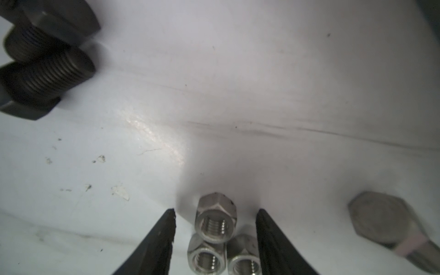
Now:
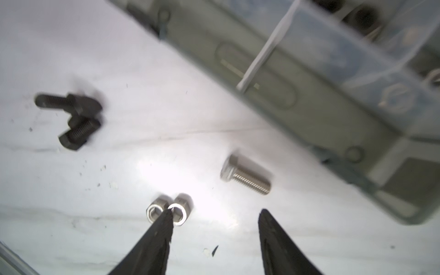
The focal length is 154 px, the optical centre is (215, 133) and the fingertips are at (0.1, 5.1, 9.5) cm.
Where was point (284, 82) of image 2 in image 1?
out of view
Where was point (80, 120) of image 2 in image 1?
[41, 45]
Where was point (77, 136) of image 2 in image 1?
[35, 85]
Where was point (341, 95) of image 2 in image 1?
out of view
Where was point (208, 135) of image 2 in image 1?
[344, 142]
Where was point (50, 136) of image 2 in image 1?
out of view
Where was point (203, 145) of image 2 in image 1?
[324, 160]
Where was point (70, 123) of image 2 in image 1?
[12, 48]
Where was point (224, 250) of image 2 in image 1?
out of view
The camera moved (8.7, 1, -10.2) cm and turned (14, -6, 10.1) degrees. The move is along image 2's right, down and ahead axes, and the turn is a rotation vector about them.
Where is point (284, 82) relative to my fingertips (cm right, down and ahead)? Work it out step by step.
Match in image 1: out of view, so can't triangulate
Depth by eye: about 15.9 cm
Right of the camera: about 7.0 cm
Down from the camera: about -4.9 cm
From the fingertips = (right, down, depth) - fingertips = (7.0, -4.9, 15.9) - (0.1, 5.1, 9.5) = (6.9, -10.0, 6.4) cm
Between the fingers? no
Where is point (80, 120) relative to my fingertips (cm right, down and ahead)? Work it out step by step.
Match in image 1: (41, 45)
Lens distortion: small
Without the rotation = (41, 45) rotated by (-14, 6, -10.1) degrees = (77, 120)
Disparity in x = 77 - 80 = -3 px, too small to triangulate
Depth by eye: about 18.1 cm
Right of the camera = (x - centre x) * depth / focal length = (80 - 215) * 18.1 / 154 = -15.9 cm
Down from the camera = (y - centre y) * depth / focal length = (120 - 133) * 18.1 / 154 = -1.5 cm
From the fingertips = (right, down, depth) - fingertips = (-15.9, -1.5, 18.1) - (0.1, 5.1, 9.5) = (-16.0, -6.6, 8.6) cm
Between the fingers? no
